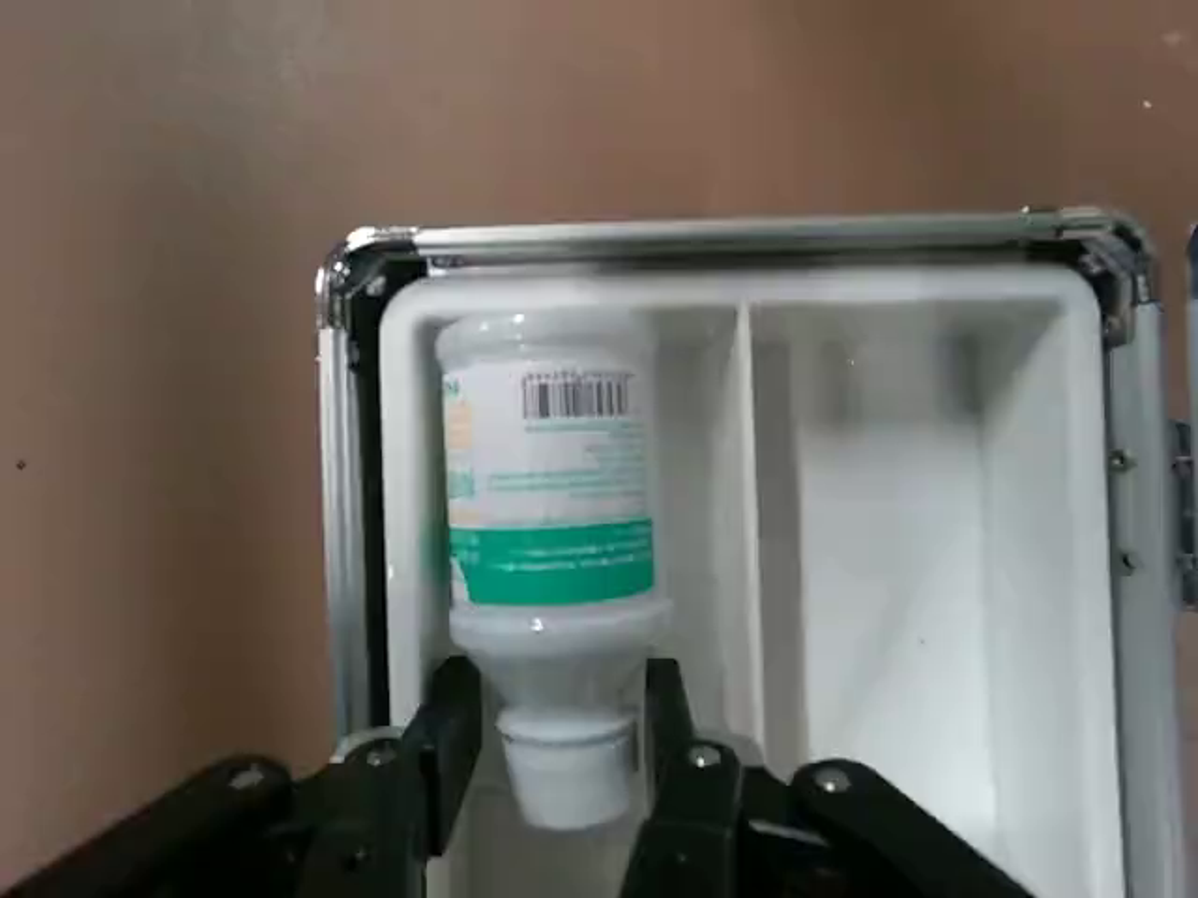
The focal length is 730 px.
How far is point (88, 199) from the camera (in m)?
0.255
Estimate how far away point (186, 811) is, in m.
0.095
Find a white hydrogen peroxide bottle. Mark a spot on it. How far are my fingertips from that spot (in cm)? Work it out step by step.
Where the fingertips would meet: at (563, 694), depth ≈ 15.6 cm
White hydrogen peroxide bottle: at (558, 616), depth ≈ 13.3 cm
Forward = object depth - fingertip depth = 13.3 - 15.6 = -2.3 cm
Right of the fingertips ≈ 0.0 cm
Down from the fingertips ≈ -2.2 cm
Total distance = sqrt(forward^2 + right^2 + down^2) = sqrt((-2.3)^2 + 0.0^2 + (-2.2)^2) = 3.2 cm
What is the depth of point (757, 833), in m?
0.097
